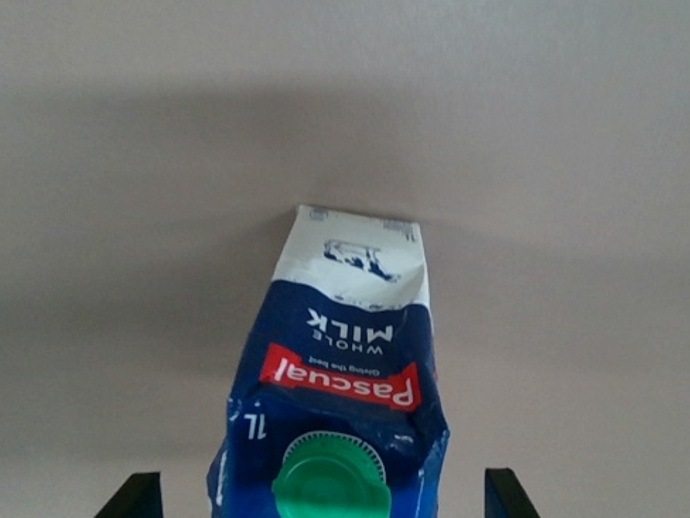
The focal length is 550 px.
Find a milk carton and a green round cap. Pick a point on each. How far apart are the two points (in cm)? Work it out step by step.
Milk carton: at (335, 426), depth ≈ 16.2 cm
Green round cap: at (331, 494), depth ≈ 16.0 cm
Offset across the image ≈ 2.0 cm
Depth offset = 16.2 − 16.0 = 0.2 cm
Total distance = √(offset across the image² + depth offset²) = √(2.0² + 0.2²) = 2.0 cm
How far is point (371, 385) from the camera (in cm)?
18.1
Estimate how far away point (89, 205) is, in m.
0.32
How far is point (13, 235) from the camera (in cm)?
32.7
